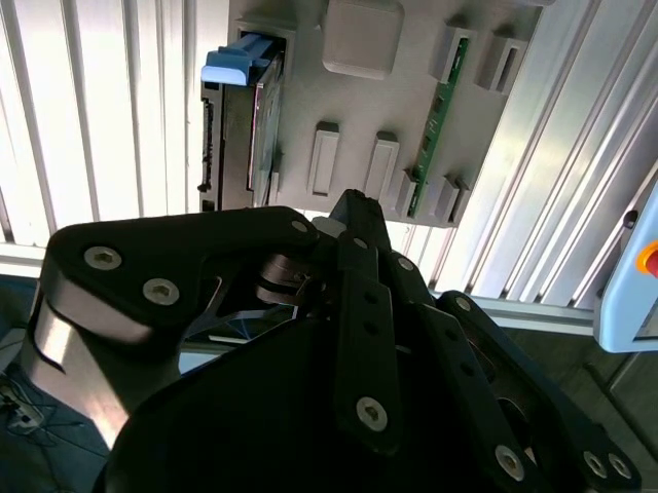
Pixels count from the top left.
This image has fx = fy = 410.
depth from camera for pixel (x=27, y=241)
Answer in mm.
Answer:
365 millimetres
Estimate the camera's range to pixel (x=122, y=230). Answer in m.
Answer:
0.083 metres
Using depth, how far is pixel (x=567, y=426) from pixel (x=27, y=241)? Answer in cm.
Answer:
43.0 centimetres
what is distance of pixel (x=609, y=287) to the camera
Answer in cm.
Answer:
37.2 centimetres
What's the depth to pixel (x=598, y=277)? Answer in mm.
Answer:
408 millimetres
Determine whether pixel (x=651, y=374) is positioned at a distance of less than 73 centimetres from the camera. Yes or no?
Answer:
No
